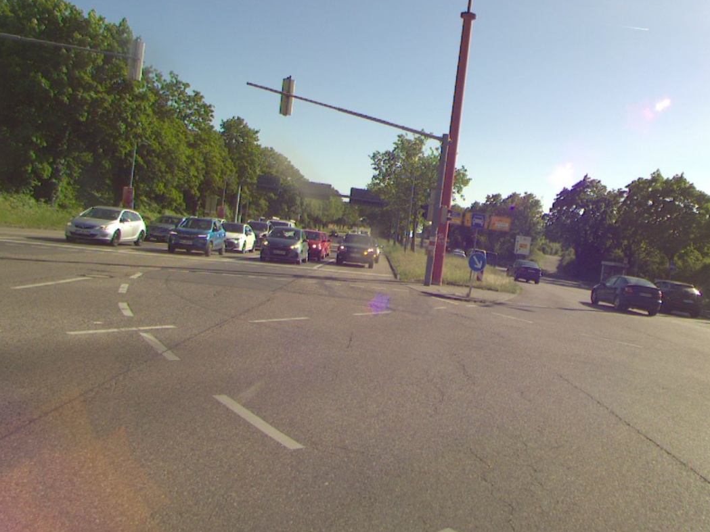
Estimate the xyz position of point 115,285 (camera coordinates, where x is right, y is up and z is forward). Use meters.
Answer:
(-4.71, -0.37, 14.14)

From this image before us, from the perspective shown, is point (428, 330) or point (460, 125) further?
point (460, 125)

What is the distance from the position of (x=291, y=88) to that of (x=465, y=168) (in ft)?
130

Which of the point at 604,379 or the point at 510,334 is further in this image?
the point at 510,334

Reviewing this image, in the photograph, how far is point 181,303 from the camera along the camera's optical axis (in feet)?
40.4

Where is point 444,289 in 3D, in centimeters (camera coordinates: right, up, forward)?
(328, -84, 2409)

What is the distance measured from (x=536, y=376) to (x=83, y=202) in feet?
162

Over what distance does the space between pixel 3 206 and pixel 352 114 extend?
87.1 ft

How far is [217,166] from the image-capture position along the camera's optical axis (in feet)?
211

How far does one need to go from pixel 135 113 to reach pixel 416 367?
39.8m

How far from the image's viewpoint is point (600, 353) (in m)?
11.6

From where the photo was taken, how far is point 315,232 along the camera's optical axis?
42.0 meters

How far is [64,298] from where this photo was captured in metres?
11.5

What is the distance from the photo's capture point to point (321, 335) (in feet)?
33.0

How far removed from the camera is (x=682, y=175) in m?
60.8

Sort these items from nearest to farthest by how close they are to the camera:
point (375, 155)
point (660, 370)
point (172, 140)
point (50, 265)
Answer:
point (660, 370), point (50, 265), point (172, 140), point (375, 155)

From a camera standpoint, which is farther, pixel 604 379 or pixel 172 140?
pixel 172 140

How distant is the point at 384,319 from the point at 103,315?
508 centimetres

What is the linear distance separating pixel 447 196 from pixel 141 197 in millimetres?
40024

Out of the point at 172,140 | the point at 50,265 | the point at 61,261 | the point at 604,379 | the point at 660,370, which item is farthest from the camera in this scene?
the point at 172,140

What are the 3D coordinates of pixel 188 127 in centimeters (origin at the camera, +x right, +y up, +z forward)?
(-1583, 1299, 6748)

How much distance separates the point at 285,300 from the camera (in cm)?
1462

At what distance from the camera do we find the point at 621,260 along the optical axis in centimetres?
7498
